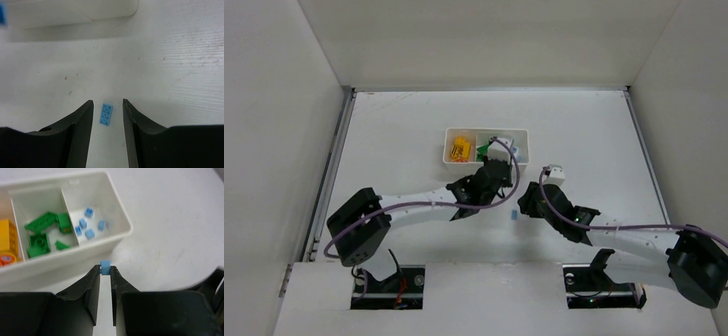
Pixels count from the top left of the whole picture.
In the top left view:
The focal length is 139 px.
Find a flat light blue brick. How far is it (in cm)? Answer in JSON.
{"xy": [106, 114], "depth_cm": 20.7}
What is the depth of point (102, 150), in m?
0.212
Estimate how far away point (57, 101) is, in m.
0.247
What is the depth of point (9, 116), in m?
0.302
